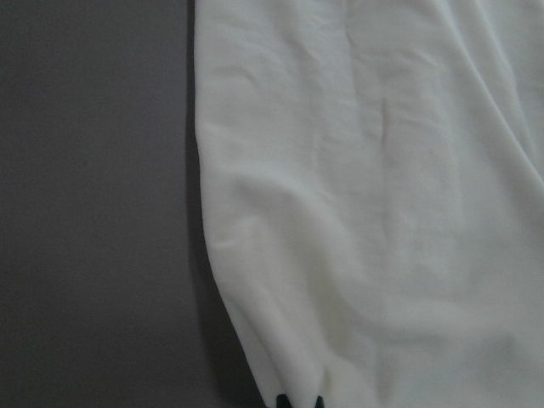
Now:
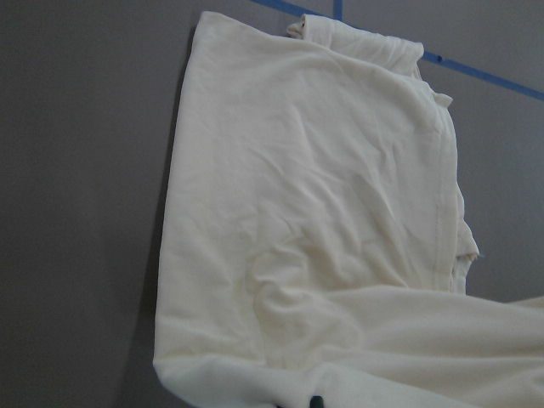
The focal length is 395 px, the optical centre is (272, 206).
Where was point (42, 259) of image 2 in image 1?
[102, 322]
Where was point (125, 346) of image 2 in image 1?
out of view
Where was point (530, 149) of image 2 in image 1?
out of view
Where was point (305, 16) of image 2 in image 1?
out of view
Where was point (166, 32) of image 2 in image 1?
out of view
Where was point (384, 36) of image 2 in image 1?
out of view
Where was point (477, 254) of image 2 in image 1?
out of view
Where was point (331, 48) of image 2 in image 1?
out of view
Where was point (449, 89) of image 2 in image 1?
out of view
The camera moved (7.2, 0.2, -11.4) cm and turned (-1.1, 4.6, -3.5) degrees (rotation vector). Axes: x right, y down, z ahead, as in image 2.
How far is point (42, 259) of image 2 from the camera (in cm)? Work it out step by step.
Same point in image 1: (102, 322)
Lens distortion: small
Corrected for the turn = (102, 322) rotated by (1.1, -4.6, 3.5) degrees = (57, 306)
Disparity in y = 306 − 259 = 47 px
Pixels from centre = 306 − 206 = 100 px
Depth = (focal length × move down − pixels from centre × move ahead) / disparity = (395 × 0.2 − 100 × (-11.4)) / 47 = (79 − (-1140)) / 47 = 1219 / 47 = 25.9 cm
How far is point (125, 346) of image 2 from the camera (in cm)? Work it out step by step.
Same point in image 1: out of view, so can't triangulate
Estimated depth ≈ 26.8 cm
